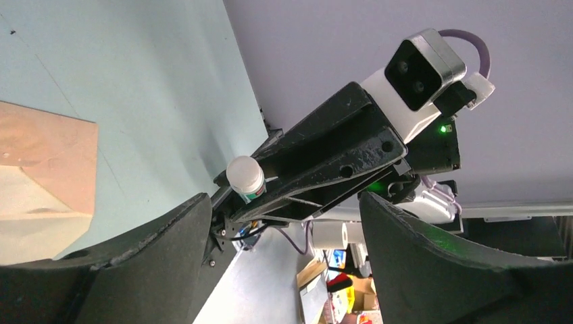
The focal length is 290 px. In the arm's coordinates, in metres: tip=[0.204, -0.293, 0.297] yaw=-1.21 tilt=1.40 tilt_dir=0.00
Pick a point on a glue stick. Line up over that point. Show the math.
Glue stick: at (245, 175)
Going straight down, the gripper lands at: (7, 224)
Gap right in the image ~ -0.009 m, after correcting for the viewing angle (in raw pixels, the point is right of the landing spot)
Gap up in the image ~ 0.013 m
Image right, in the arm's axes = (cos(yaw), sin(yaw)) = (cos(-1.21), sin(-1.21)) = (0.353, -0.936)
Image up, in the arm's axes = (-sin(yaw), cos(yaw)) = (0.936, 0.353)
Move = gap right * image right + gap up * image up = -0.009 * (0.353, -0.936) + 0.013 * (0.936, 0.353) = (0.009, 0.013) m
New position = tip + move = (0.204, -0.293) + (0.009, 0.013) = (0.213, -0.280) m
Length of the move = sqrt(0.009**2 + 0.013**2) = 0.016 m
Lined up before moving (within 0.02 m)? 0.016 < 0.02, so yes
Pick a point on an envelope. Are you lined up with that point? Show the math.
Envelope: at (48, 141)
Going straight down, the gripper lands at: (7, 224)
Gap right in the image ~ 0.014 m
Gap up in the image ~ 0.089 m
Image right, in the arm's axes = (cos(yaw), sin(yaw)) = (cos(-1.21), sin(-1.21)) = (0.353, -0.936)
Image up, in the arm's axes = (-sin(yaw), cos(yaw)) = (0.936, 0.353)
Move = gap right * image right + gap up * image up = 0.014 * (0.353, -0.936) + 0.089 * (0.936, 0.353) = (0.088, 0.018) m
New position = tip + move = (0.204, -0.293) + (0.088, 0.018) = (0.292, -0.275) m
Length of the move = sqrt(0.088**2 + 0.018**2) = 0.090 m
Lined up (within 0.02 m)? 0.090 >= 0.02, so no
